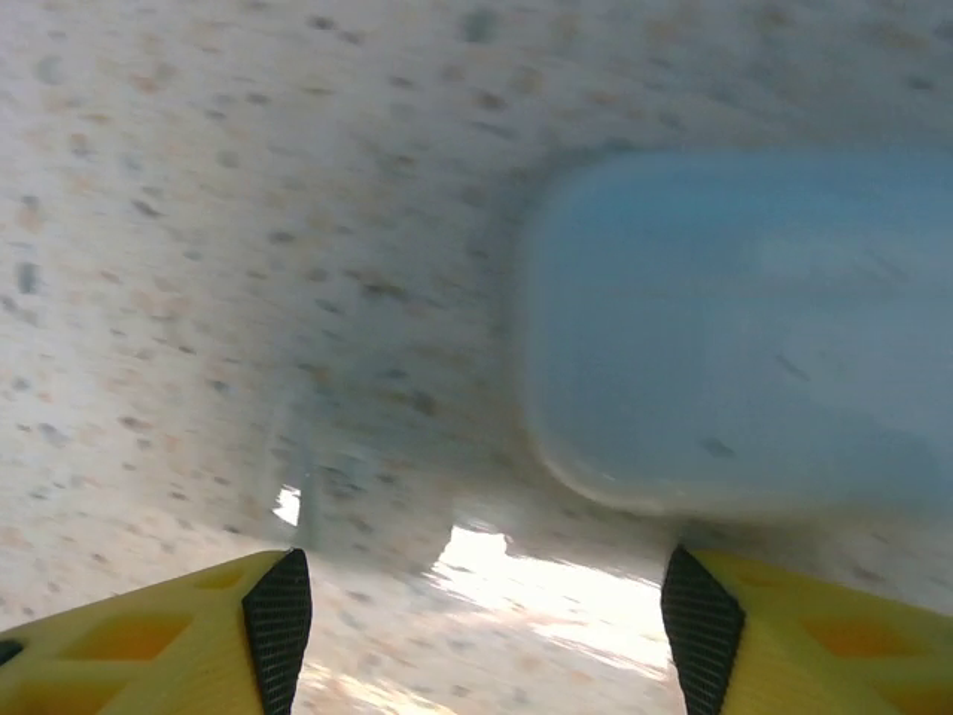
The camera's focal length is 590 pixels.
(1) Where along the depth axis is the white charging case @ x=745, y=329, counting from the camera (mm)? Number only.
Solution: 82
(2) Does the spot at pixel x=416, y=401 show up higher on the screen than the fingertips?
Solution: yes
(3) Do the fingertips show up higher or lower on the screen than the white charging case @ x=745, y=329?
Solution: lower
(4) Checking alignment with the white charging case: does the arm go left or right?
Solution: right
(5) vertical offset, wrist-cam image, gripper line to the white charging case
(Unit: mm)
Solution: up: 40
